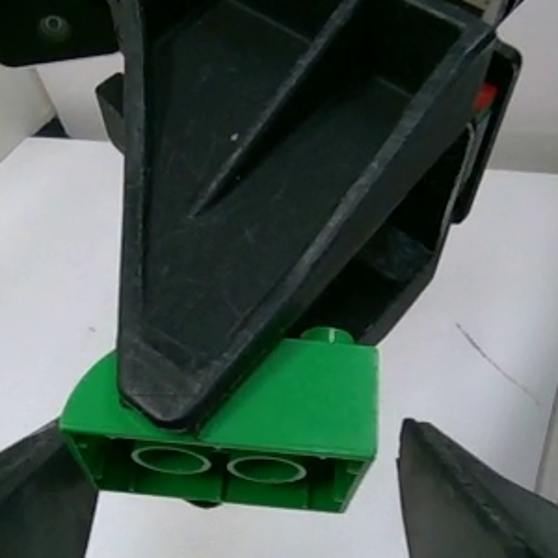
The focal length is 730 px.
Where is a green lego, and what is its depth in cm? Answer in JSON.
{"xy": [294, 438], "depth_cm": 10.7}
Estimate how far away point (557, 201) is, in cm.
66.6
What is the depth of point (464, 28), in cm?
11.4
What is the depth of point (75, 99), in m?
0.944
